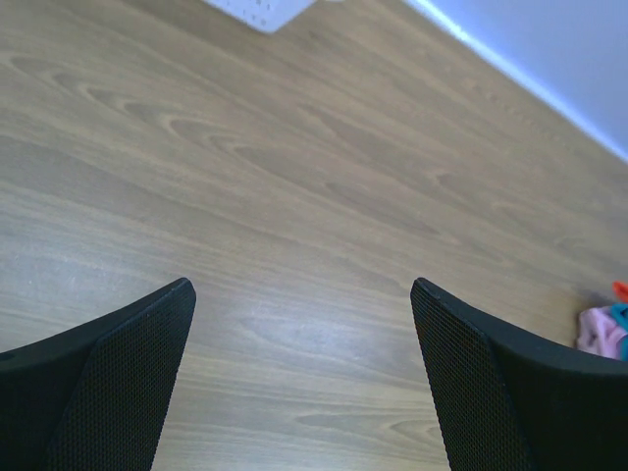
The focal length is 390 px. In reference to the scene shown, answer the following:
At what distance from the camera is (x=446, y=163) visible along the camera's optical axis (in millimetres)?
474

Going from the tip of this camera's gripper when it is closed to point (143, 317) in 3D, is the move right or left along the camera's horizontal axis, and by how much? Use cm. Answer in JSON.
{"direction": "left", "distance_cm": 4.2}

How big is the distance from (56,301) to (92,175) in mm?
94

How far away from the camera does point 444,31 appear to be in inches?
21.16

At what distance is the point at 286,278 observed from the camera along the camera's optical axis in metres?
0.338

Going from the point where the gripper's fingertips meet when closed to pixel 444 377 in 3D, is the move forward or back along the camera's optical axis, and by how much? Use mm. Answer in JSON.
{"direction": "back", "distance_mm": 35}

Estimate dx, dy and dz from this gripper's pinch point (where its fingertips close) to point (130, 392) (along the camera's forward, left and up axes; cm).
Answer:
(-4.9, 4.3, -2.2)

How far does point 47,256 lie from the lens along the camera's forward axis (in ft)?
0.848

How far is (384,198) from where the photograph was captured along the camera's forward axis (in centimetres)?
41.3

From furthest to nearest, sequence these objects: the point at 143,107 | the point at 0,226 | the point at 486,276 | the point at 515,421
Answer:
the point at 486,276
the point at 143,107
the point at 0,226
the point at 515,421

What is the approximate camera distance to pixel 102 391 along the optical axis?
8.8 centimetres

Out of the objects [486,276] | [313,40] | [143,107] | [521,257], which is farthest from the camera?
[521,257]

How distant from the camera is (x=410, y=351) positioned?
1.261ft

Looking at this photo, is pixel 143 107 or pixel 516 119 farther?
pixel 516 119

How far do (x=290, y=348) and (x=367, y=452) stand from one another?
0.118m

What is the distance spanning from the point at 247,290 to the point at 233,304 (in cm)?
1.7

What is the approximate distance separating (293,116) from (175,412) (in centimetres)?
28.0

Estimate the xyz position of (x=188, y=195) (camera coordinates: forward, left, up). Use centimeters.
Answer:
(31.4, 10.4, 3.6)

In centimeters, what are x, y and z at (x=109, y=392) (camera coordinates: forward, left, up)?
(9.0, 4.9, -3.6)

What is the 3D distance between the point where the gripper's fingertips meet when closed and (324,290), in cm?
20.6

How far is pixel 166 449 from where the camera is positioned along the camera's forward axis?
26.7 centimetres

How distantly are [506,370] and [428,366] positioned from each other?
0.057 meters

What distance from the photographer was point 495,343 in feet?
0.274

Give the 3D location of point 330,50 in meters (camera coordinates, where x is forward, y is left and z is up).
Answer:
(0.423, -0.015, 0.210)

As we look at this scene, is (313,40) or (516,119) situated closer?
(313,40)

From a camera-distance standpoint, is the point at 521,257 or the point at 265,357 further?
the point at 521,257

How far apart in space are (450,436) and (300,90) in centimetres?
35.6
